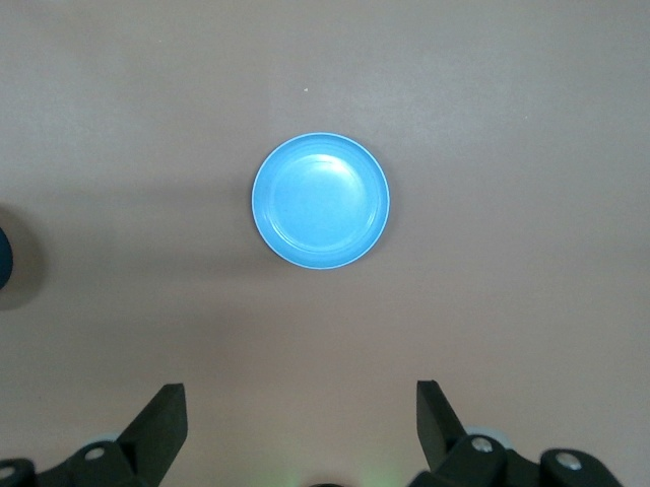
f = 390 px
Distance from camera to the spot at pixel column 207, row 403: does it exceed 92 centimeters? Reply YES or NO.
NO.
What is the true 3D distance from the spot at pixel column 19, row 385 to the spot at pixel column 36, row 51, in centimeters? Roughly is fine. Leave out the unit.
54
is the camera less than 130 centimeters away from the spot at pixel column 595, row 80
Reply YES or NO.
YES.
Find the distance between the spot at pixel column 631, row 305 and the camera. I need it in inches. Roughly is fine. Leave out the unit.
24
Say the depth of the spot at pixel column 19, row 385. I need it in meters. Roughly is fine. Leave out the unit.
0.67
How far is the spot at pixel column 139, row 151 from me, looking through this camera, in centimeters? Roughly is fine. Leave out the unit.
57
